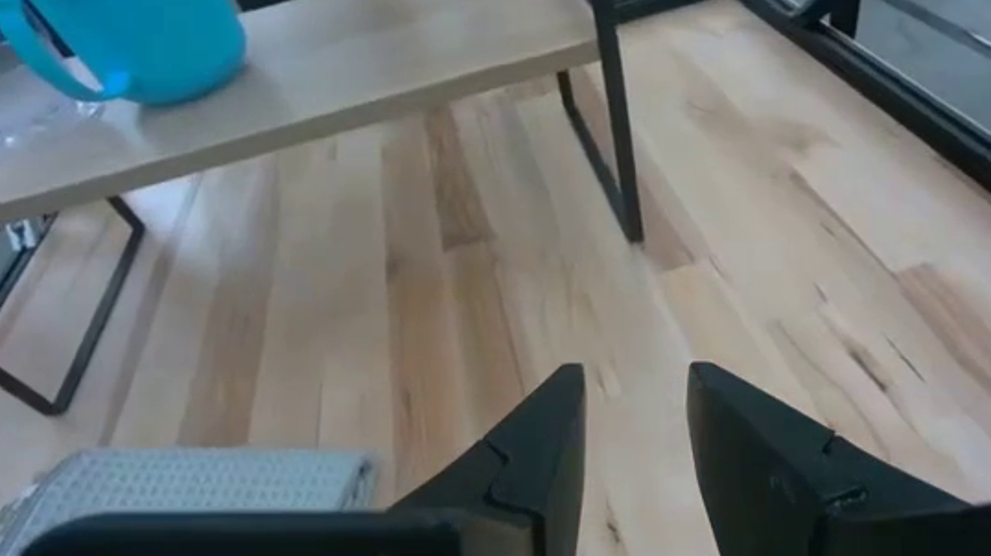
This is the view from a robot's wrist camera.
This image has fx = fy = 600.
Query: What advance is still needed to bring the fingertips level with the handle near (17, 28) (centimetres)?
Result: 18.6
Query: Where is the blue mug relative to my fingertips, in my own frame (centimetres)? Positive means right and up and forward.
Result: [-23.1, 8.1, 22.3]
Query: The gripper must shift which way to line up with the handle near (17, 28), left or right?
Result: left
